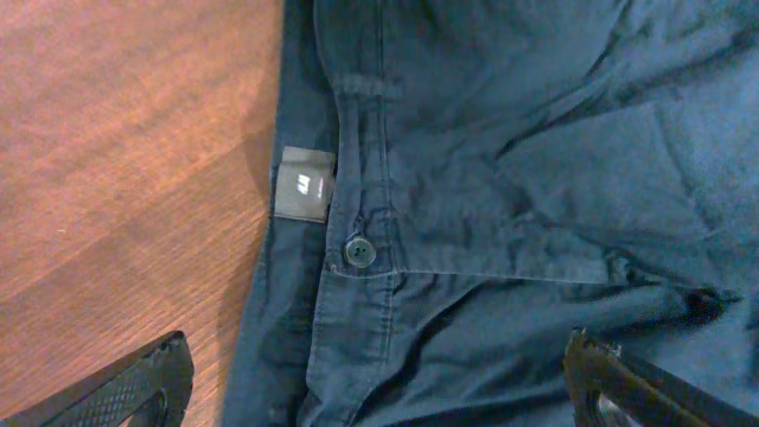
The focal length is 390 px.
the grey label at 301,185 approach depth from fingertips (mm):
130
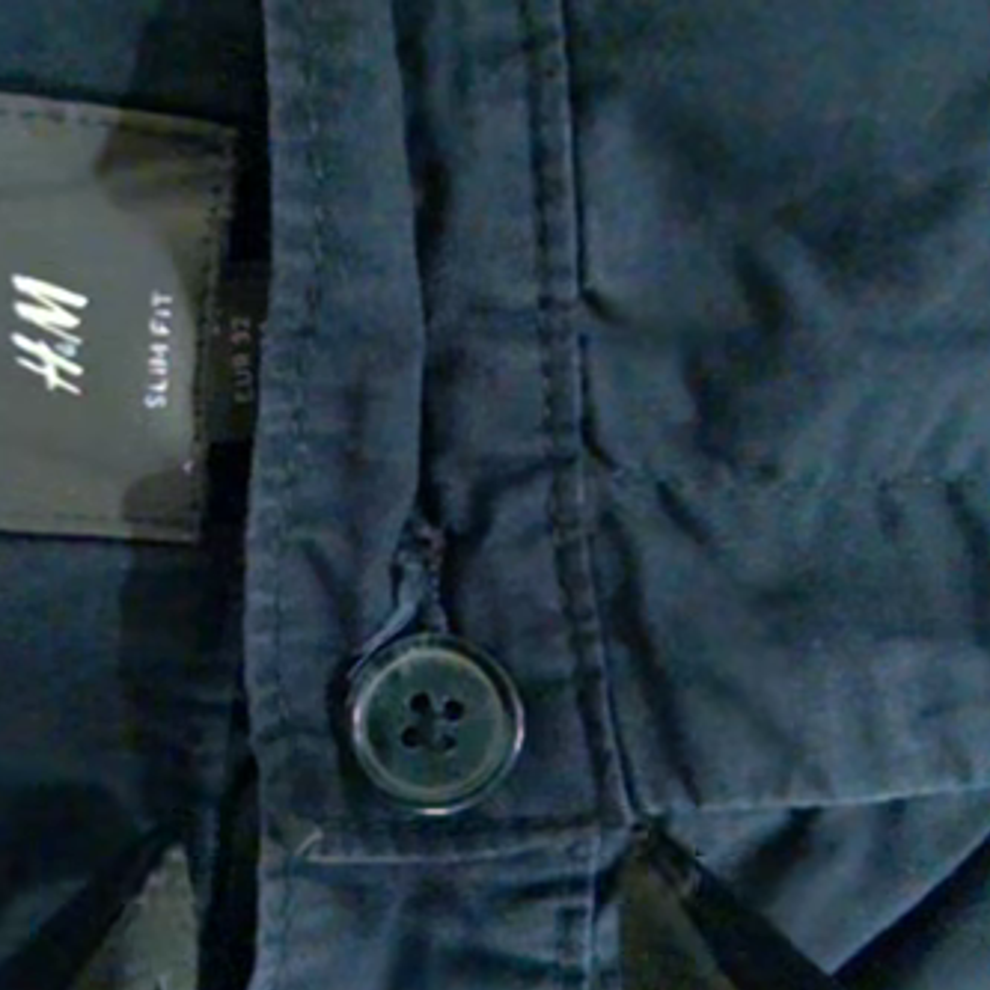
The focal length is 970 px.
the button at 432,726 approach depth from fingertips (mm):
10
